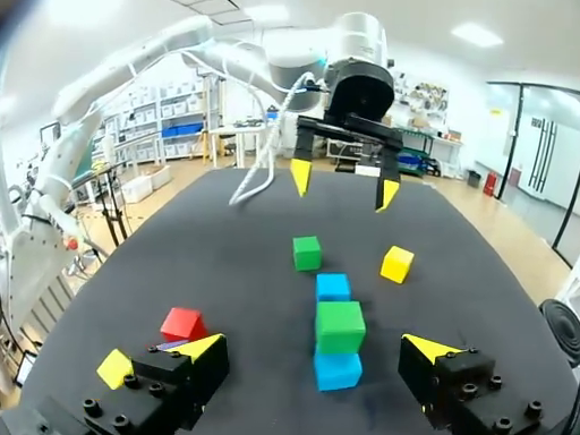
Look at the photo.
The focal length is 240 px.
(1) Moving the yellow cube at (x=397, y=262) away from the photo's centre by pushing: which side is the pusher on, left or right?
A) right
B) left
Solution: B)
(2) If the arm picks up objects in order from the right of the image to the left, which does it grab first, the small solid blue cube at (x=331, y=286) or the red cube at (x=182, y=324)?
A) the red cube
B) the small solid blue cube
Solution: B)
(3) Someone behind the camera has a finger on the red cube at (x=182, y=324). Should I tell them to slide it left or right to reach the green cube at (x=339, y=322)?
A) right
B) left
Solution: A)
